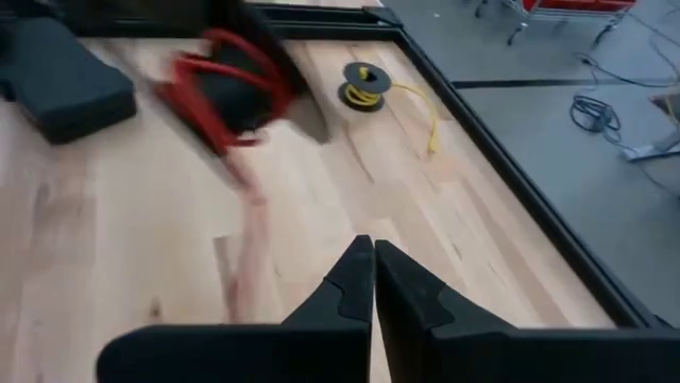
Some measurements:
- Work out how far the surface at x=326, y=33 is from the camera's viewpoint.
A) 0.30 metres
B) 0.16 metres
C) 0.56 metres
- C
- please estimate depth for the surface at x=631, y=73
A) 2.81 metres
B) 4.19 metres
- A
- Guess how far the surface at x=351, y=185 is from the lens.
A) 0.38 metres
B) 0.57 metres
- A
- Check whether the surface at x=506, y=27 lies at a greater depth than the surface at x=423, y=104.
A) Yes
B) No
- A
